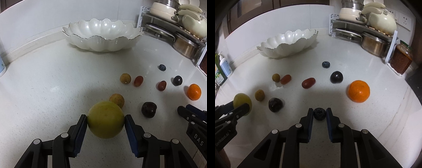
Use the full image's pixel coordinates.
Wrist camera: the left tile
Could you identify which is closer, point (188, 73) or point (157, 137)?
point (157, 137)

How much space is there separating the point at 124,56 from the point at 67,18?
1.021 feet

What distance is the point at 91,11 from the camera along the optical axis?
375mm

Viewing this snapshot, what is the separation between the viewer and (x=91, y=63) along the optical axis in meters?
0.259

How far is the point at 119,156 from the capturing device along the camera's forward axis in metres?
0.112

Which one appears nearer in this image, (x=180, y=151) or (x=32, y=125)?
(x=180, y=151)

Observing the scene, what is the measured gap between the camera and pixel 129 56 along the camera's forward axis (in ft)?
0.959

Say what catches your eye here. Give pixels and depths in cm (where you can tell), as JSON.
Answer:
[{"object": "yellow-green fruit", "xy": [106, 119], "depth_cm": 9.7}, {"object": "scalloped white bowl", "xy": [103, 36]}, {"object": "brown fruit", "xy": [117, 99], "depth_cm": 15.8}, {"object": "worktop", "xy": [46, 91], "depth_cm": 18.9}]

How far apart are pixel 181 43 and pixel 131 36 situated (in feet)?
0.893

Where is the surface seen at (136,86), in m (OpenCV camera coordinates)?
(0.072, 0.005, 0.205)

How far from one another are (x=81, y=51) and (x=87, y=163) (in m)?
0.297

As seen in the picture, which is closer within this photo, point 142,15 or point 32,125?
point 32,125

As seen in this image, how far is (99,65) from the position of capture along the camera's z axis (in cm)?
25.3

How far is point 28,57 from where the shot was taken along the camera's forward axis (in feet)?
0.994

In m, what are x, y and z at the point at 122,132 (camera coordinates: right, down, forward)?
(0.029, 0.076, 0.139)

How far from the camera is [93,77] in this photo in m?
0.222

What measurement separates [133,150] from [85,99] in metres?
0.133

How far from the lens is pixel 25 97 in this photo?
0.177m
